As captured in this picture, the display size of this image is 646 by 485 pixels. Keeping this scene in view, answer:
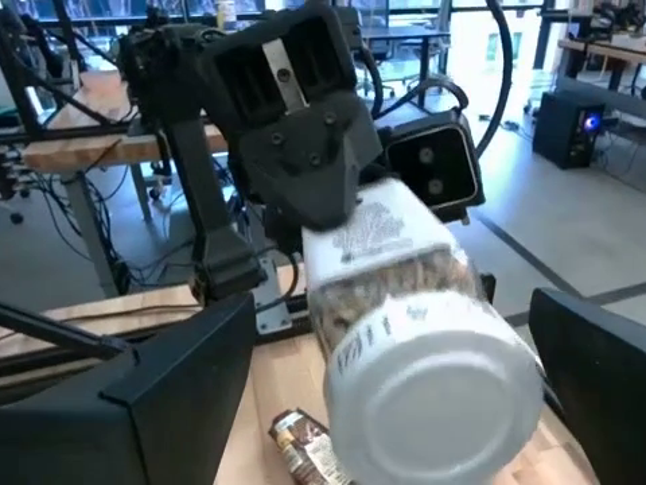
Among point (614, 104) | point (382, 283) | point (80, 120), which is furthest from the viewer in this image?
point (614, 104)

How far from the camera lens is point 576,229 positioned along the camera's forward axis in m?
2.554

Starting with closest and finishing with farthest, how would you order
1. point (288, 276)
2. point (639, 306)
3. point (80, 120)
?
point (288, 276), point (80, 120), point (639, 306)

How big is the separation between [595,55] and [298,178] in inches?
153.43

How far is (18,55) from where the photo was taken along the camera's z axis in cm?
148.9

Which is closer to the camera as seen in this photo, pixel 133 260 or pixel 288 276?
pixel 288 276

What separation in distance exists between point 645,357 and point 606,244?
280.3 cm

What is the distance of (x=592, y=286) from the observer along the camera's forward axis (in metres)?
2.069

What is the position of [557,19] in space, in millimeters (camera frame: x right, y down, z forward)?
(1994, -1894, 3530)

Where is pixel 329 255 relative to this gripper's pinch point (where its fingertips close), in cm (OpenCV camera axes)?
(-1.9, -1.5, 1.1)

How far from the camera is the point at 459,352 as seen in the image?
0.263 feet

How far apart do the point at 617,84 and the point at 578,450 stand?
343.4 cm

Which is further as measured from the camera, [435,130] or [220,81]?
[435,130]

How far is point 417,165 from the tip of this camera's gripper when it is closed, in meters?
0.143

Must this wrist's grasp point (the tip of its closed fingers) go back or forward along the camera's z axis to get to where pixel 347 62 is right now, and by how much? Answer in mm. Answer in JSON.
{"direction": "forward", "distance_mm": 83}

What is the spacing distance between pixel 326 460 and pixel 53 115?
176.1cm

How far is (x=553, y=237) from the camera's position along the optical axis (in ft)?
8.134

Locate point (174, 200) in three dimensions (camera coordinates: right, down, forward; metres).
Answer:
(-0.992, -0.285, 3.048)

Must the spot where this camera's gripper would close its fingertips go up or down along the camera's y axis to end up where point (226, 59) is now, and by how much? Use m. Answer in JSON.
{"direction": "up", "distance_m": 0.096}

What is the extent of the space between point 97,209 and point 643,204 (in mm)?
3193

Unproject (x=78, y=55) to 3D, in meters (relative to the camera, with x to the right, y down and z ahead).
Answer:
(-1.226, -0.940, 2.309)

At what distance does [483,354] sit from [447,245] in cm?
3.1

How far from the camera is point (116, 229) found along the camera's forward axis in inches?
107.41

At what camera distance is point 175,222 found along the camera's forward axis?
2.763 metres

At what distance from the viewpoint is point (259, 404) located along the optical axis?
1.874 ft

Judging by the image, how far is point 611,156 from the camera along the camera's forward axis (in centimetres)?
330.9

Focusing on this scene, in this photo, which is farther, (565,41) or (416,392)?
(565,41)
